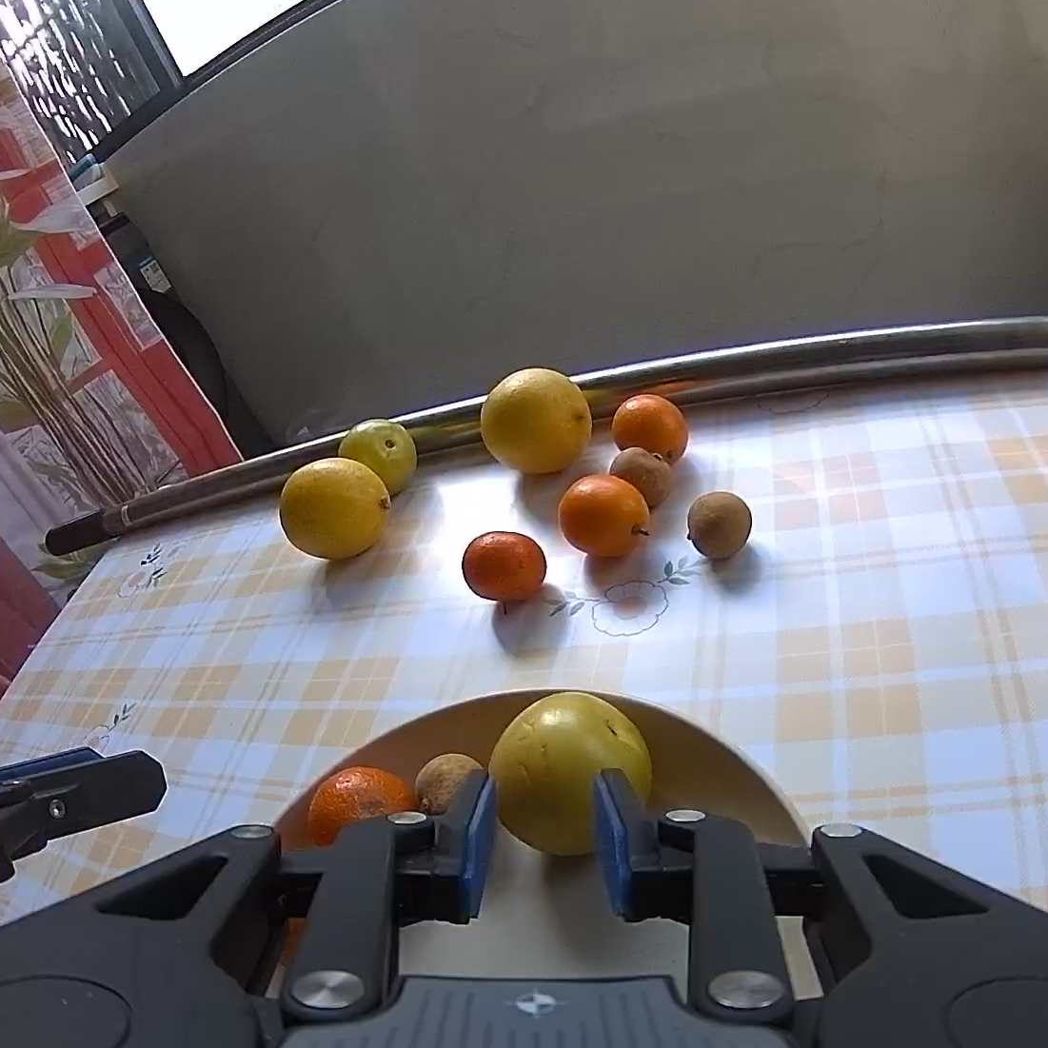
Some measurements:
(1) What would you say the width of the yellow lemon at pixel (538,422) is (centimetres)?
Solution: Approx. 5.5 centimetres.
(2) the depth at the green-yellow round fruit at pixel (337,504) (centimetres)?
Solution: Approx. 36.0 centimetres.
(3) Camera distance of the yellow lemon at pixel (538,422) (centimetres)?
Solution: Approx. 34.4 centimetres.
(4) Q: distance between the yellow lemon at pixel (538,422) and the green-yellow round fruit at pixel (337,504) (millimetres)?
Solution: Approx. 113 millimetres.
